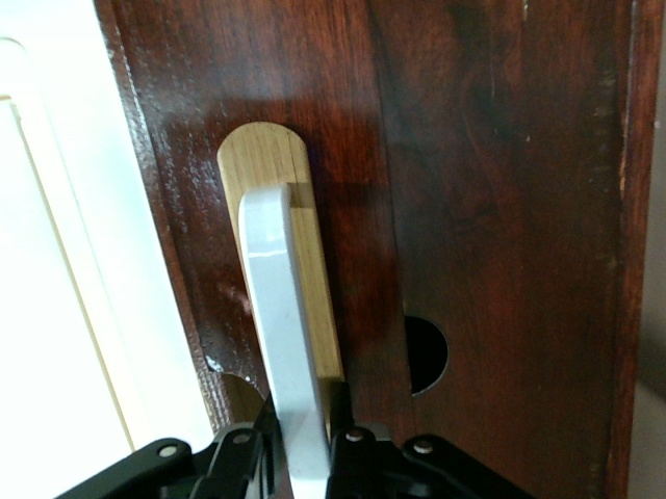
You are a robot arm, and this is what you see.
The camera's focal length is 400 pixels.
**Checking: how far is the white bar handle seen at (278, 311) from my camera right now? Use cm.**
13.2cm

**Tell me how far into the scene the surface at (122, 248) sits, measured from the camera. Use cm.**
17.1cm

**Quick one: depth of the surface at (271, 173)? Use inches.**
6.1in

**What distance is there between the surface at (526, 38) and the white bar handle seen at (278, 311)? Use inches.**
5.4in

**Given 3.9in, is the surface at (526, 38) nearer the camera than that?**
nope

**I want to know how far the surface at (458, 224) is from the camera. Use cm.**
17.0cm

